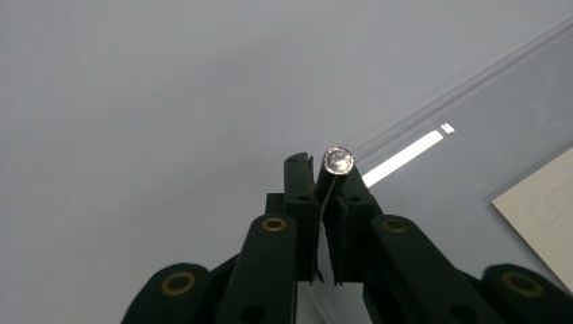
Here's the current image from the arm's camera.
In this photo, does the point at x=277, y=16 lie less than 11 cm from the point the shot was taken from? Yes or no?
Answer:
No.
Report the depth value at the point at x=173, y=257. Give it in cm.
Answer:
11.8 cm.
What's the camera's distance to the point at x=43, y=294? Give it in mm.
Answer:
113 mm.
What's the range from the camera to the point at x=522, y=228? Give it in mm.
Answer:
119 mm.
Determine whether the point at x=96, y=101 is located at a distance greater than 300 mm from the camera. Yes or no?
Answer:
No.
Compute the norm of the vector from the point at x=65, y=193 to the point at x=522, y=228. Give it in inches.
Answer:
7.7 in.
